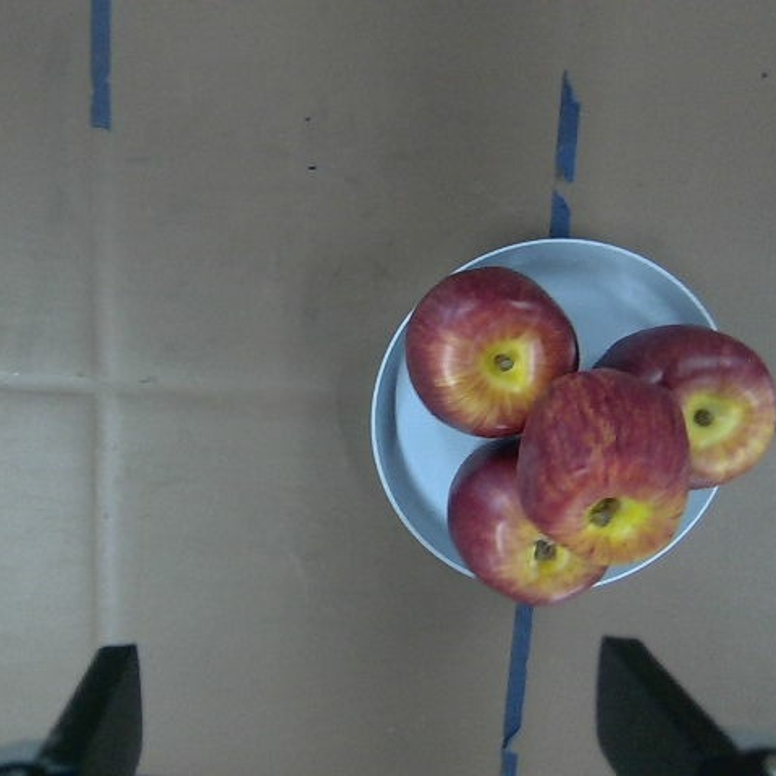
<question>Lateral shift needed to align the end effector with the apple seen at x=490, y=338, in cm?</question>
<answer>The side-to-side move that centers the gripper on the apple seen at x=490, y=338 is 6.5 cm to the right.</answer>
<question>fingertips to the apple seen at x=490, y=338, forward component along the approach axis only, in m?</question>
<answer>The along-axis distance from the fingertips to the apple seen at x=490, y=338 works out to 0.167 m.</answer>
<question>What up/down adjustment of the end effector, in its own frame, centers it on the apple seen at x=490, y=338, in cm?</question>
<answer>The up/down move of the end effector in its own frame that lines it up with the apple seen at x=490, y=338 is 6.1 cm up.</answer>
